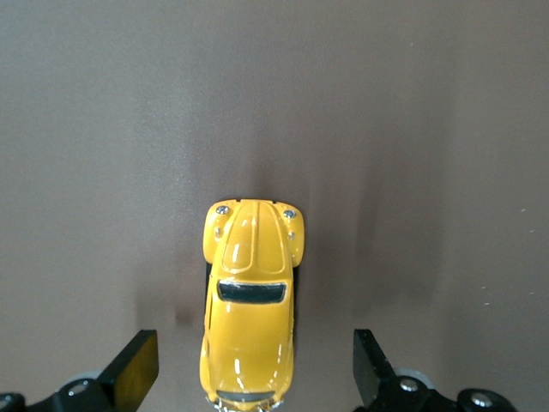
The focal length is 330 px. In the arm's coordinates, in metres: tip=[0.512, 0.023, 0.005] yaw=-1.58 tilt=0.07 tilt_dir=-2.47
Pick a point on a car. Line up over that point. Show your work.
Car: pixel (251, 300)
Where the gripper would land: (256, 335)
Error right in the image: about -0.001 m
Error up in the image: about 0.024 m
Image right, in the arm's axes = (cos(yaw), sin(yaw)) = (cos(-1.58), sin(-1.58)) = (-0.009, -1.000)
Image up, in the arm's axes = (-sin(yaw), cos(yaw)) = (1.000, -0.009)
Move = error right * image right + error up * image up = -0.001 * (-0.009, -1.000) + 0.024 * (1.000, -0.009) = (0.024, 0.001) m
New position = tip + move = (0.512, 0.023) + (0.024, 0.001) = (0.536, 0.024) m
Length of the move = sqrt(0.024^2 + 0.001^2) = 0.024 m
Lined up already (within 0.02 m)? 0.024 >= 0.02, so no
